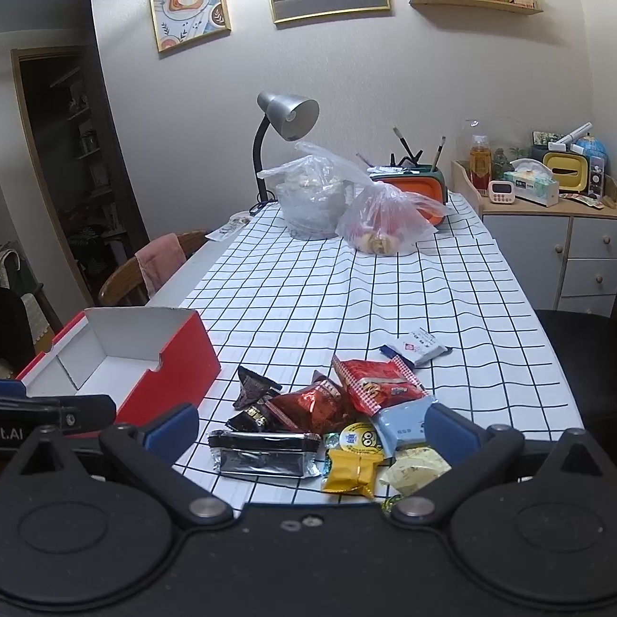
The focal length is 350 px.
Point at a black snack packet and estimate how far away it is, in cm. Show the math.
Position in the image: (256, 386)
Edges: (241, 387), (280, 391)
Apparent size = sqrt((280 - 241)^2 + (391 - 387)^2) = 39 px
True size ≈ 4.9 cm
Depth = focal length * true size / apparent size = 350 * 4.9 / 39 = 44.0 cm
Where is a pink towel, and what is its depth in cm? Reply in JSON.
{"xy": [161, 257], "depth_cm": 99.7}
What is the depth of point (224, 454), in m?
0.36
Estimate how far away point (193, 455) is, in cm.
39.1
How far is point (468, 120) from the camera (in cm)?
93.6
